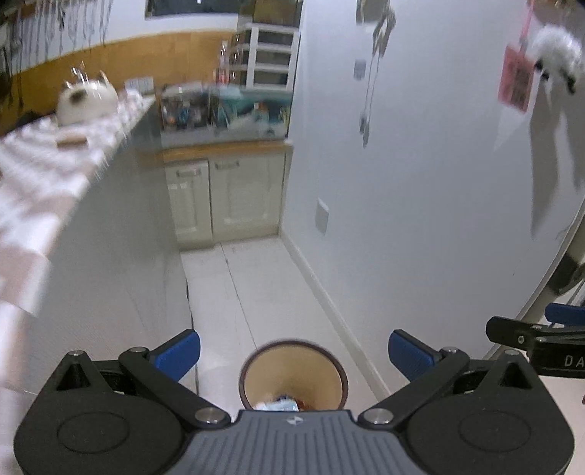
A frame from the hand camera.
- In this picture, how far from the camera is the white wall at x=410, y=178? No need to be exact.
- 61 cm
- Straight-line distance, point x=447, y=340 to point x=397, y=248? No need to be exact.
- 26 cm
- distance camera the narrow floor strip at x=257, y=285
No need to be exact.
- 118 cm
